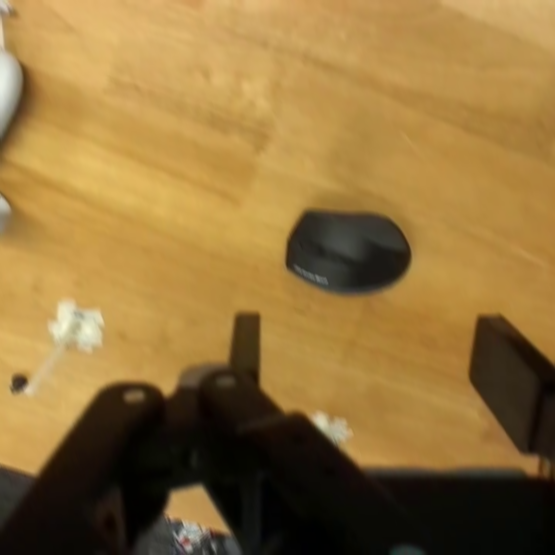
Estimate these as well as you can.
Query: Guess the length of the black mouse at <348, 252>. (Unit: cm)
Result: 10.3 cm
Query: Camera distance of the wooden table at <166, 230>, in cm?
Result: 48.0 cm
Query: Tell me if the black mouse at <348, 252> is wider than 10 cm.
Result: no
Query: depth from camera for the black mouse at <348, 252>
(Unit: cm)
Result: 44.6 cm
